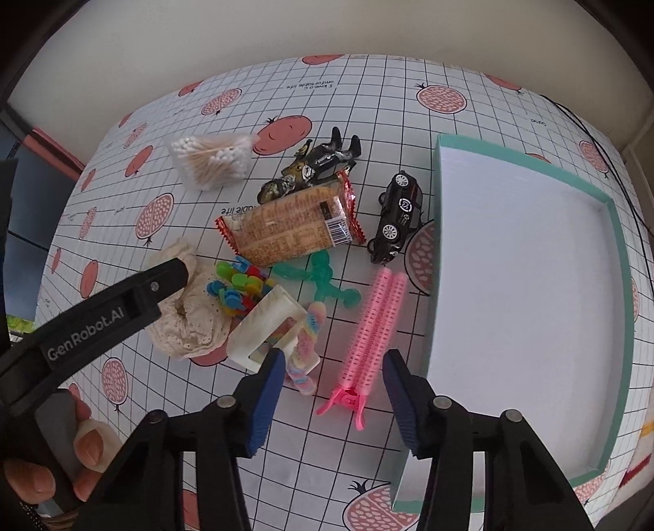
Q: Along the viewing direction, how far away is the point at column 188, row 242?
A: 21.2 cm
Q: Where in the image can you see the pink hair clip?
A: column 373, row 333
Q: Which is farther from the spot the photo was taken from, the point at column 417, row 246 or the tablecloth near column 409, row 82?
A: the tablecloth near column 409, row 82
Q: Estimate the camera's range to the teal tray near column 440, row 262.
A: 18.0 cm
